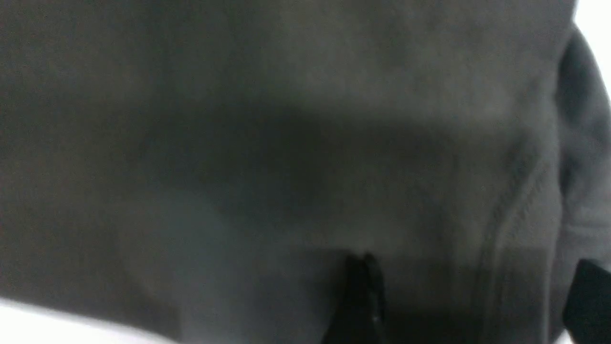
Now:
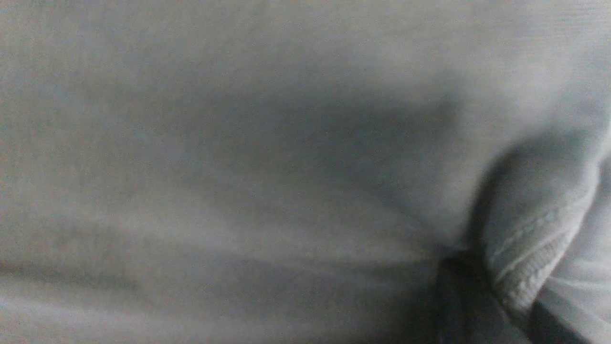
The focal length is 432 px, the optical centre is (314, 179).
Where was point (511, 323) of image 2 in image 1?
on the gripper
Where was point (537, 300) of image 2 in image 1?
on the gripper
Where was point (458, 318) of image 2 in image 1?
on the gripper
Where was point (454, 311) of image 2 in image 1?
on the gripper
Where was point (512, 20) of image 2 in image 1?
out of view
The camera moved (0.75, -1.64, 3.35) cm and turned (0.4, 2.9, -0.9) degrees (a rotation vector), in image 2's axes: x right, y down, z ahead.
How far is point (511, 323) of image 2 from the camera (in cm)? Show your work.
Same point in image 1: it moves with the camera, so can't triangulate
Depth by eye ≈ 8.3 cm
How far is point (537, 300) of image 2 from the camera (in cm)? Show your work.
Same point in image 1: it moves with the camera, so can't triangulate
Depth by eye ≈ 9.1 cm
